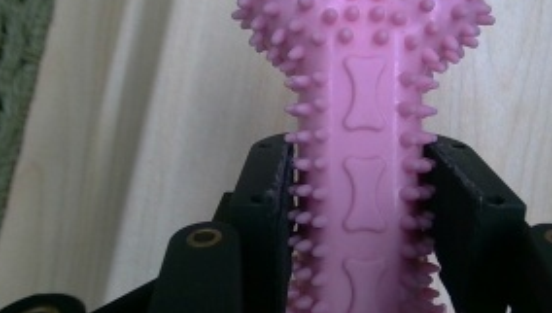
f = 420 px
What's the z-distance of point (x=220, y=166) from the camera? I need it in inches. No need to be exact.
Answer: 6in
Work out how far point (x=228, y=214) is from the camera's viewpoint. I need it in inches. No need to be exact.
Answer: 3in
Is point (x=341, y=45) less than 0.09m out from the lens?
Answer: Yes
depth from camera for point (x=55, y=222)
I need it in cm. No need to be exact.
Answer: 16cm
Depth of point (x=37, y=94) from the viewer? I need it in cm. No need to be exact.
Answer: 17cm
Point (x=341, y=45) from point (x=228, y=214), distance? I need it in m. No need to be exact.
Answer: 0.03m
